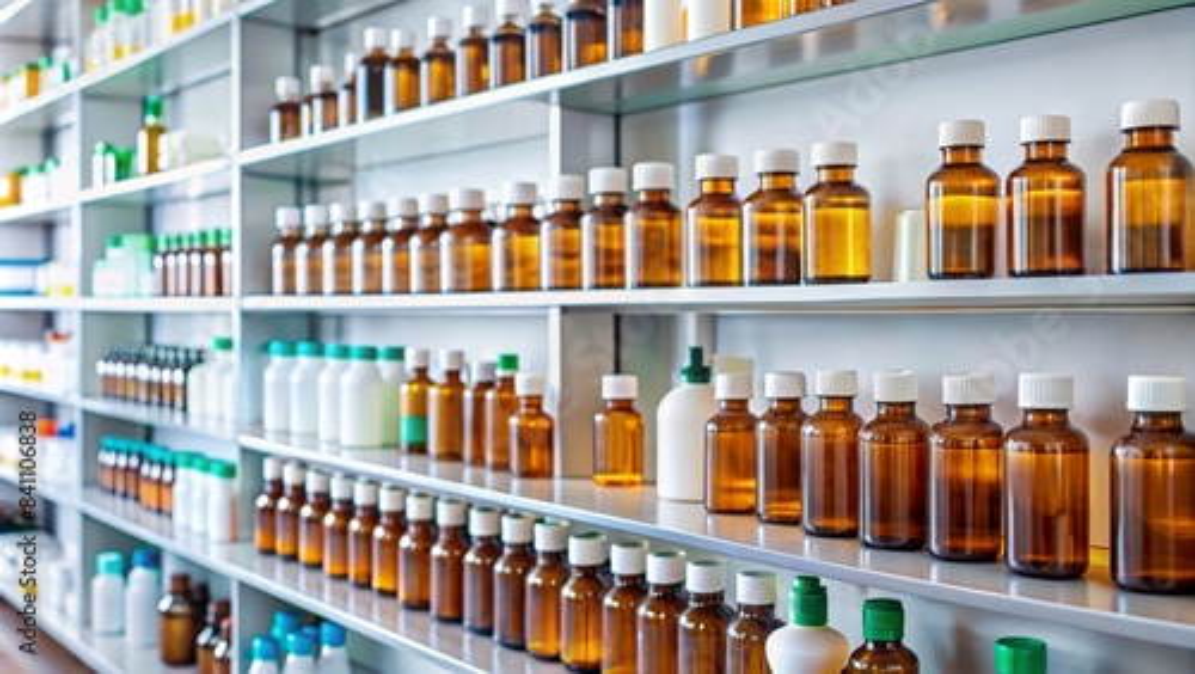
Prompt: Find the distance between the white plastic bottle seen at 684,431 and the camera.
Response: about 52.7 in

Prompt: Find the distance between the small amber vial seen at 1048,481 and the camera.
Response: about 43.4 in

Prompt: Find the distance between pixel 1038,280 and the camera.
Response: about 42.2 in

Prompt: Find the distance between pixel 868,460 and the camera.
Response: about 46.4 in

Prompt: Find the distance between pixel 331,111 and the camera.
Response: about 68.0 in

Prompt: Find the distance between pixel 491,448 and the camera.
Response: about 59.4 in

